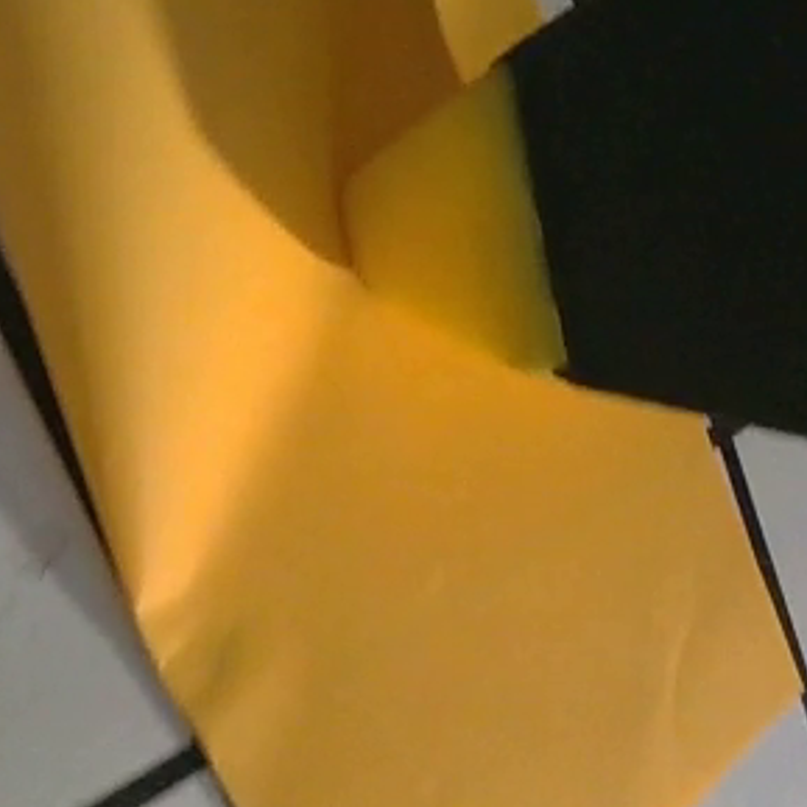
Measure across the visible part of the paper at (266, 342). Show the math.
Real size ≈ 5.4 cm
Edges: (69, 415), (531, 246)
Size in pixels = √((531 − 69)² + (415 − 246)²) = 492 px
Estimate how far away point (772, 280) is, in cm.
11.4
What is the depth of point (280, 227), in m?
0.139
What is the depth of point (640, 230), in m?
0.114
